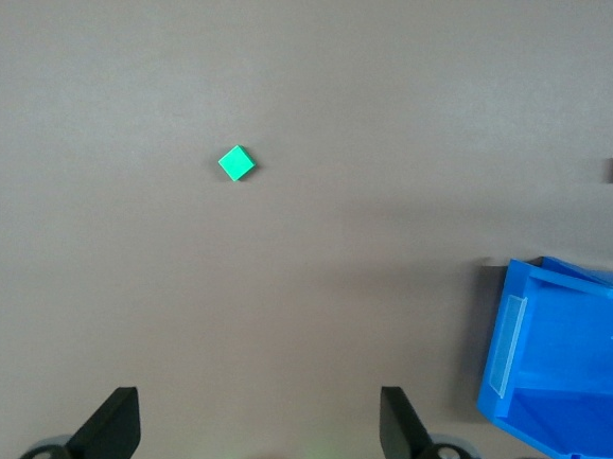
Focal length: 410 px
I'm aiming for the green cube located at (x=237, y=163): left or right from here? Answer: Hmm, left.
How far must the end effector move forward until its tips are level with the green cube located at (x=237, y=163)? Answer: 0.409 m from the fingertips.
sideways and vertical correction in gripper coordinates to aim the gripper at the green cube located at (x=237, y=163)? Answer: It's 0.057 m left and 0.156 m up.
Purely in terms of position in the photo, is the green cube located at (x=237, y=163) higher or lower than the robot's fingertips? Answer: In the photo, the green cube located at (x=237, y=163) appears higher than the robot's fingertips.
